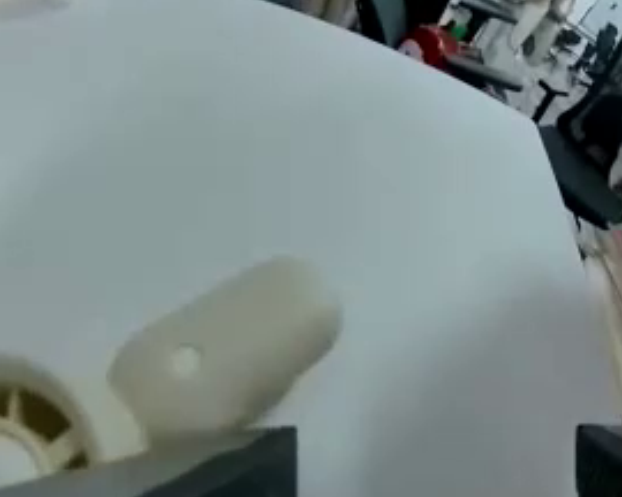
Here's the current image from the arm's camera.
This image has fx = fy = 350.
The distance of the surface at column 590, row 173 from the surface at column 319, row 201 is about 127.2 centimeters.
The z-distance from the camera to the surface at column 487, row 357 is 14.3 centimeters.
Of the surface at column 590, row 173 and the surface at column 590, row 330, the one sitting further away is the surface at column 590, row 173.
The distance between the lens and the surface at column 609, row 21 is 211.7 centimeters.
